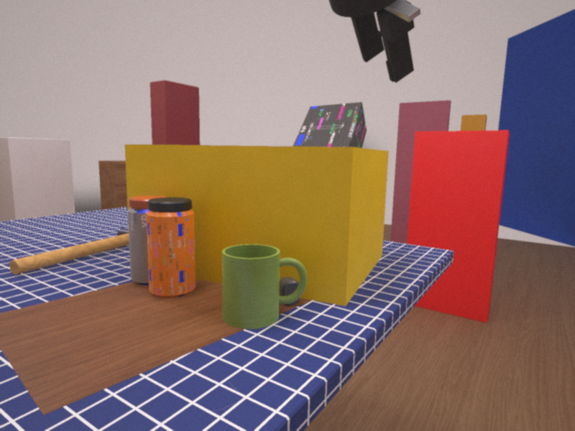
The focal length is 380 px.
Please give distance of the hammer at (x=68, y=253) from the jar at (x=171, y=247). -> 304 millimeters or so.
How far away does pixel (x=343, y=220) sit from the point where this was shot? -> I'd estimate 514 millimeters.
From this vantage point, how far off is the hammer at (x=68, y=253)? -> 704 millimeters, roughly.
